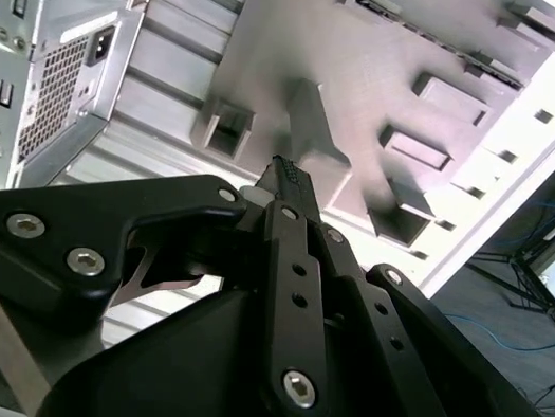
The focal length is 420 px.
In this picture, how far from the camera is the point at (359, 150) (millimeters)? 352
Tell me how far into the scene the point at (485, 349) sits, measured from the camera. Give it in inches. 69.2
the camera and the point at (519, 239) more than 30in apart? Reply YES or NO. YES
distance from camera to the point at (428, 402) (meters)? 0.075
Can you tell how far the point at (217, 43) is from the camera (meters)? 0.313
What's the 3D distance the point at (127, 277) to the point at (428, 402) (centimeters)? 6.8
